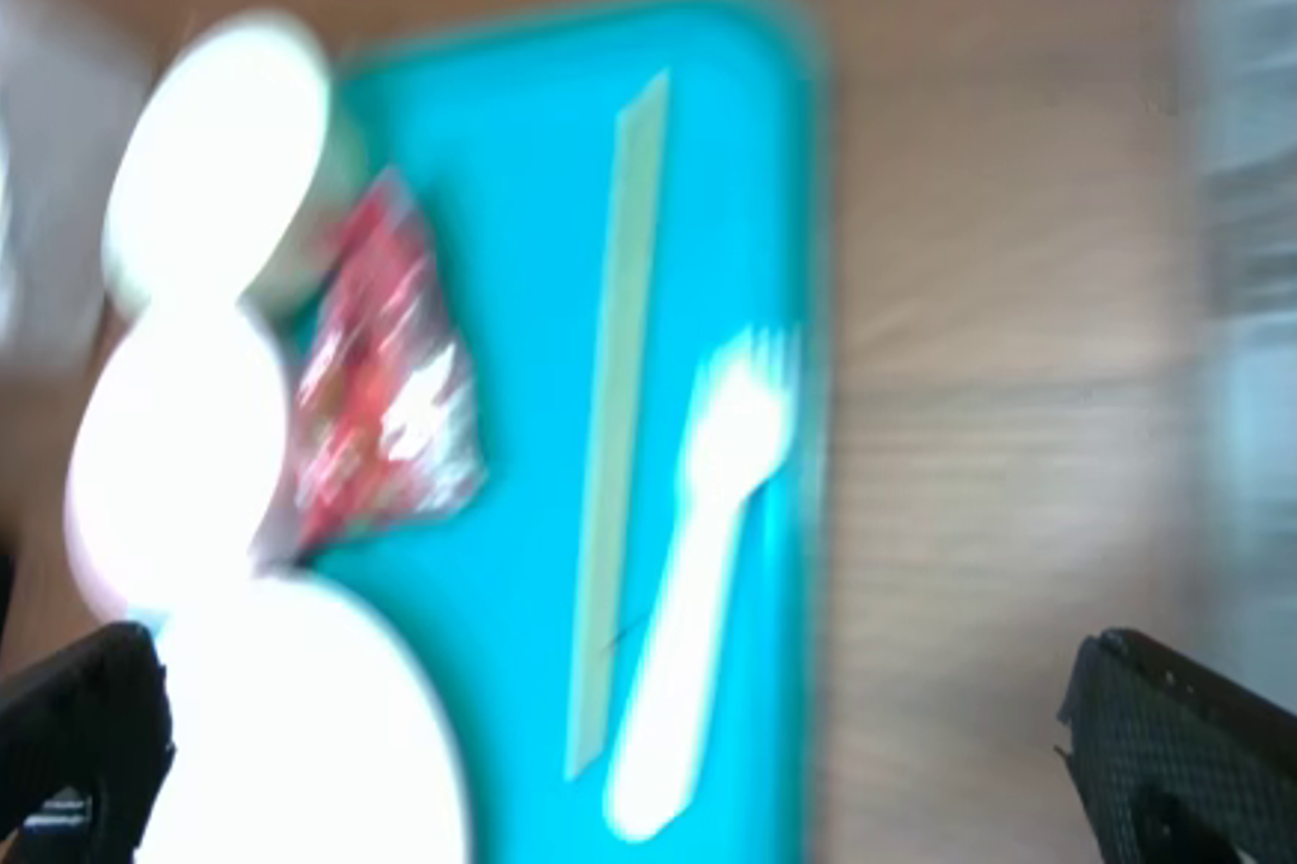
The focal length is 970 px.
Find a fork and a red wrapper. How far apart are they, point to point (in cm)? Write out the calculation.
Fork: at (740, 417), depth ≈ 31.9 cm
Red wrapper: at (384, 393), depth ≈ 36.5 cm
Difference in the image plane ≈ 12.9 cm
Depth difference = 36.5 − 31.9 = 4.6 cm
Straight-line distance = √(difference in the image plane² + depth difference²) = √(12.9² + 4.6²) = 13.7 cm
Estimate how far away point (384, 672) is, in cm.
35.6
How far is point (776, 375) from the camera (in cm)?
31.7
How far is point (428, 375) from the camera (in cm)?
36.0
